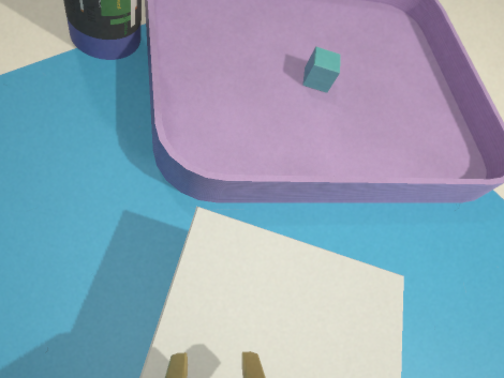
distance camera the cube @ [321, 70]
In mm, please. Reply in plain English.
Approximately 247 mm.
Determine the displacement, expressed in the gripper frame, that brings the fingertips to the tray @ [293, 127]. In mm, please. Reply in plain English.
55 mm to the right, 47 mm up and 157 mm forward in the hand's frame.
How far do I shift left or right to line up with the cube @ [321, 70], in mm? Reply in plain English.
For the cube @ [321, 70]: 76 mm to the right.
